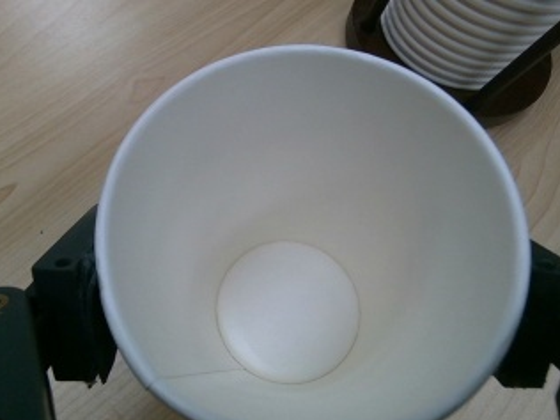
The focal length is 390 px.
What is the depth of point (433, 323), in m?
0.079
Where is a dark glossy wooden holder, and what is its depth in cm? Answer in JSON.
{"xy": [513, 78], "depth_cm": 16.0}
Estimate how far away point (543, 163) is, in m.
0.189
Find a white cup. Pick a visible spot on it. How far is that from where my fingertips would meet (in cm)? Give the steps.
Where the fingertips would meet: pixel (275, 219), depth ≈ 11.2 cm
White cup: pixel (312, 252), depth ≈ 13.7 cm
Ahead = object depth - fingertip depth = 13.7 - 11.2 = 2.5 cm
Right of the fingertips ≈ 1.6 cm
Down from the fingertips ≈ 1.2 cm
Straight-line distance = √(ahead² + right² + down²) = √(2.5² + 1.6² + 1.2²) = 3.2 cm
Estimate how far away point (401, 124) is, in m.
0.080
